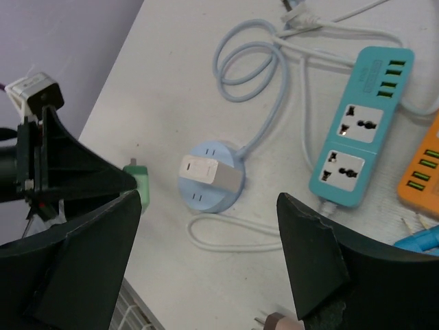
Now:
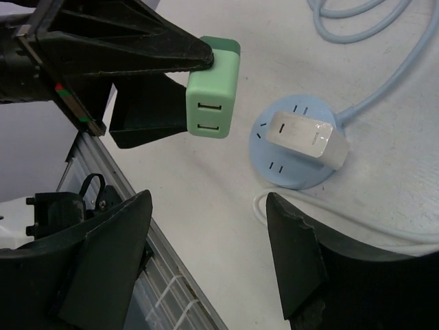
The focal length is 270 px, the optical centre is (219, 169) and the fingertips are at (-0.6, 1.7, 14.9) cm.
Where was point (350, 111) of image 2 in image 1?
[243, 149]
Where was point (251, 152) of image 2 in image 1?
[179, 188]
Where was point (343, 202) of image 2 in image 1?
[247, 217]
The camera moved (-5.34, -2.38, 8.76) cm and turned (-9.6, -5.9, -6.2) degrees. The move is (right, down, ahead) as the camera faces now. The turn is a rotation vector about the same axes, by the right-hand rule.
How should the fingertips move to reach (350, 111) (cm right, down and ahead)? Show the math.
Match in image 1: (243, 149)
Lens distortion: small
With the camera's turn undone = (243, 149) rotated by (9.6, 5.9, 6.2) degrees = (277, 106)
Disparity in x = 277 − 350 = -73 px
Pixels from centre = 277 − 219 = 58 px
Depth = (focal length × move right − pixels from centre × move ahead) / disparity = (270 × (-5.34) − 58 × 8.76) / (-73) = (-1441.8 − 508.08) / (-73) = -1949.88 / (-73) = 26.7 cm
Right of the camera = (x − centre x) × depth / focal length = (350 − 219) × 26.7 / 270 = 13.0 cm
Down from the camera = (y − centre y) × depth / focal length = (111 − 169) × 26.7 / 270 = -5.7 cm
Offset = (right, down, depth) − fingertips = (13.0, -5.7, 26.7) − (-0.6, 1.7, 14.9) = (13.6, -7.4, 11.8) cm
Would the fingertips close on that exact spot? no
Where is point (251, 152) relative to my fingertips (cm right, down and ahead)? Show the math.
Match in image 1: (179, 188)
Lens distortion: small
With the camera's turn undone = (179, 188) rotated by (9.6, 5.9, 6.2) degrees = (208, 140)
Disparity in x = 208 − 251 = -43 px
Pixels from centre = 208 − 219 = -11 px
Depth = (focal length × move right − pixels from centre × move ahead) / disparity = (270 × (-5.34) − (-11) × 8.76) / (-43) = (-1441.8 − (-96.36)) / (-43) = -1345.44 / (-43) = 31.3 cm
Right of the camera = (x − centre x) × depth / focal length = (251 − 219) × 31.3 / 270 = 3.7 cm
Down from the camera = (y − centre y) × depth / focal length = (152 − 169) × 31.3 / 270 = -2.0 cm
Offset = (right, down, depth) − fingertips = (3.7, -2.0, 31.3) − (-0.6, 1.7, 14.9) = (4.3, -3.7, 16.4) cm
Would the fingertips close on that exact spot? no
